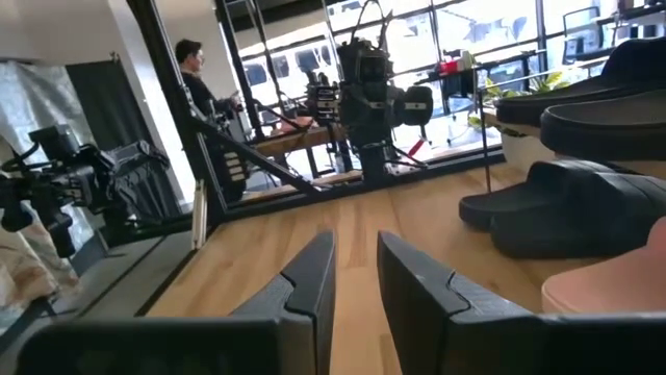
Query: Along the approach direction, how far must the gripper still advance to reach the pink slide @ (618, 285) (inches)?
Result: 6.3 inches or so.
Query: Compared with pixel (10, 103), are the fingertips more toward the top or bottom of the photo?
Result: The fingertips are nearer the bottom of the photo than pixel (10, 103).
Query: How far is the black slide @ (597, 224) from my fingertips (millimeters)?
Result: 386 millimeters in a straight line.
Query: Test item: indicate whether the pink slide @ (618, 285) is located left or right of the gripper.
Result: Confirmed: right.
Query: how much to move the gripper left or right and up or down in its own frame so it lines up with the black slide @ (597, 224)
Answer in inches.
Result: Go 11.2 inches to the right and 4.4 inches down.
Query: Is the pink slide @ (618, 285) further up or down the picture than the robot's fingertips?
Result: In the picture, the pink slide @ (618, 285) appears further down.
